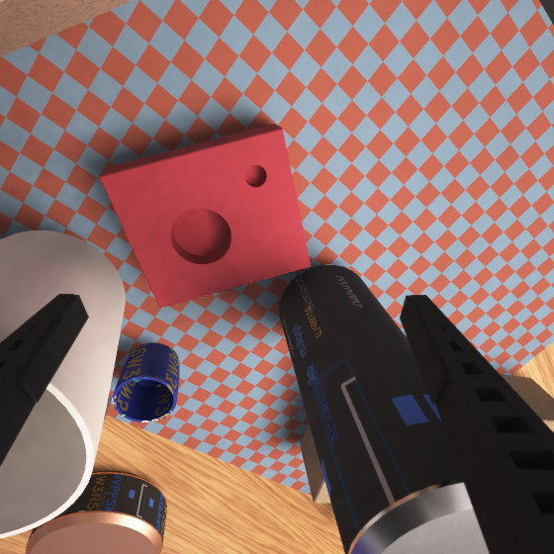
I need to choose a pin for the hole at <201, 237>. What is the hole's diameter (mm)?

27 mm.

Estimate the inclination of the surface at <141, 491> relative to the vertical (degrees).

0 deg.

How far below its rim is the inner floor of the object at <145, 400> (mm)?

24 mm.

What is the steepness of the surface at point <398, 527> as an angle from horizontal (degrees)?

45 deg.

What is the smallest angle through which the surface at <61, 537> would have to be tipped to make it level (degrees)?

0 deg.

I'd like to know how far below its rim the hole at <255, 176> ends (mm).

5 mm.

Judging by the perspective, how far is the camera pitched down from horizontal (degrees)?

62 deg.

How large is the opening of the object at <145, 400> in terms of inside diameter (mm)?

29 mm.

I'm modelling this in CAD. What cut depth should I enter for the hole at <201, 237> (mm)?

10 mm.

